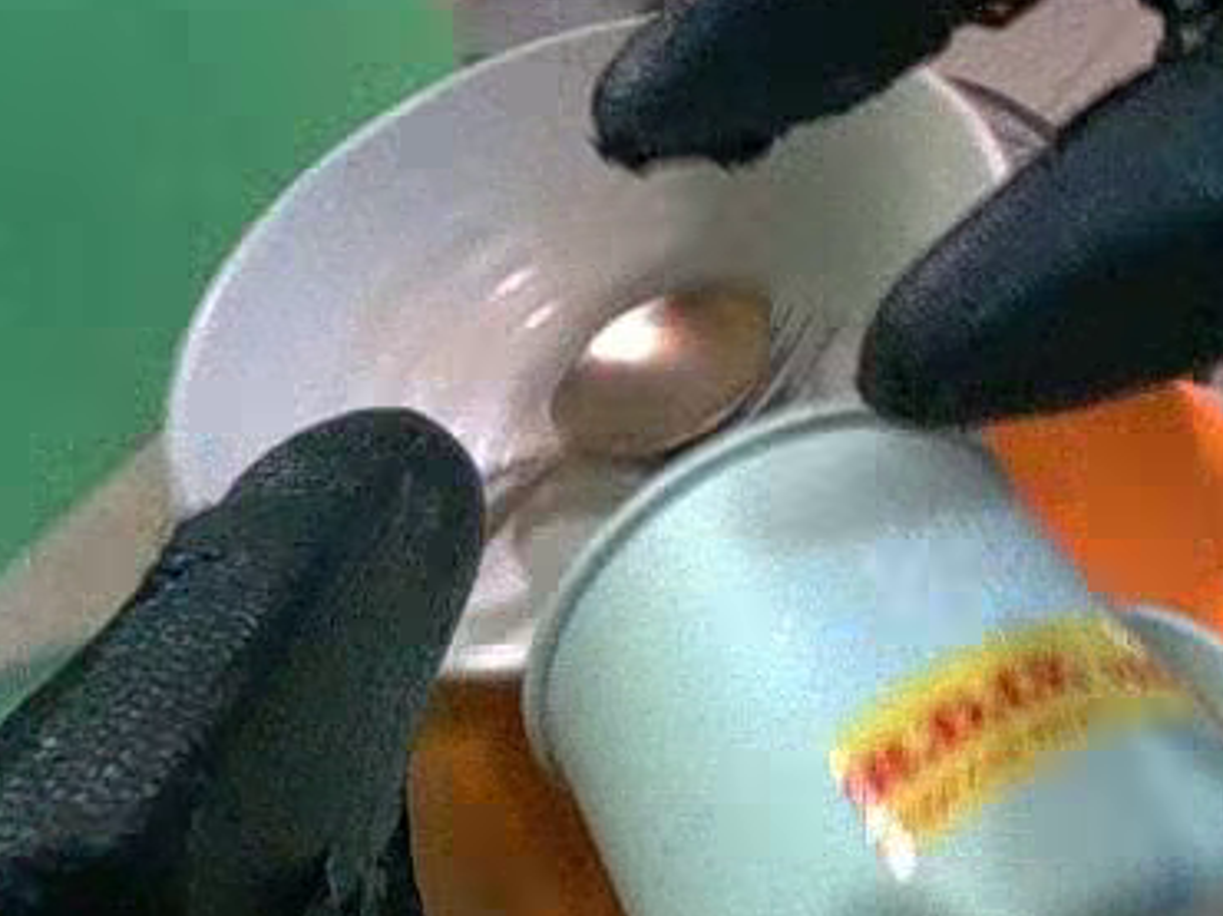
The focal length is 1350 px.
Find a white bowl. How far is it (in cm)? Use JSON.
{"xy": [444, 262], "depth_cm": 29.8}
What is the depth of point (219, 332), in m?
0.272
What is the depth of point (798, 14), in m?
0.188
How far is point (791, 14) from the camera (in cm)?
18.8
